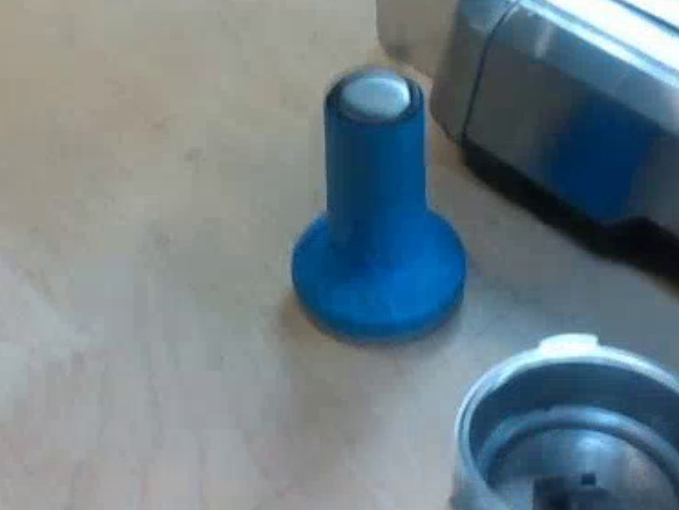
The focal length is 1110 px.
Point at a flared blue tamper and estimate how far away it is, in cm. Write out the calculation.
Position in the image: (376, 222)
Endpoints: (369, 341), (404, 75)
Apparent size = √((404 − 369)² + (341 − 75)²) = 268 px
Actual size ≈ 7.3 cm
Depth = focal length × actual size ÷ apparent size = 1110 × 7.3 ÷ 268 = 30.2 cm
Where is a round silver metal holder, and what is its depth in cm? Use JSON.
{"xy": [601, 441], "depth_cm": 26.4}
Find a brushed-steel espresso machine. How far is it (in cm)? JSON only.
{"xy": [645, 75], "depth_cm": 29.5}
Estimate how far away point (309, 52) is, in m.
0.410
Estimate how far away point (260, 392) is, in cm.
30.6
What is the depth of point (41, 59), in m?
0.420
